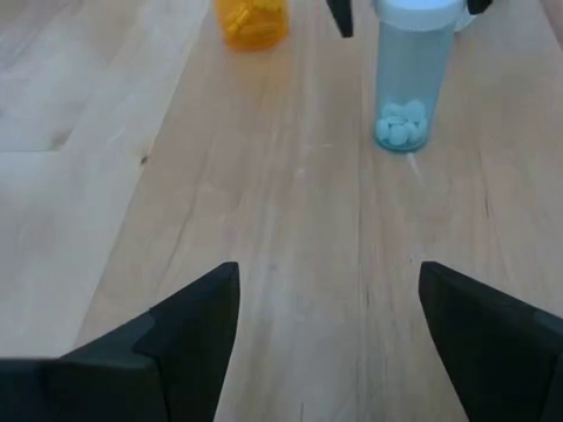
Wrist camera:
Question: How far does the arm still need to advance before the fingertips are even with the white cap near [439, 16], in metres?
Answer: about 0.020 metres

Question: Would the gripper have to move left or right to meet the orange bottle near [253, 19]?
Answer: left

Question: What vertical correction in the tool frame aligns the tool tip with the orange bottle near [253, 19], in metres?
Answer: 0.083 metres up

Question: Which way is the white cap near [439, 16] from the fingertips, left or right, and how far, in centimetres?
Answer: 2.9 centimetres to the right

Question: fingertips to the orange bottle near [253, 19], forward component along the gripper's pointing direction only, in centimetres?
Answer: about 11.8 centimetres

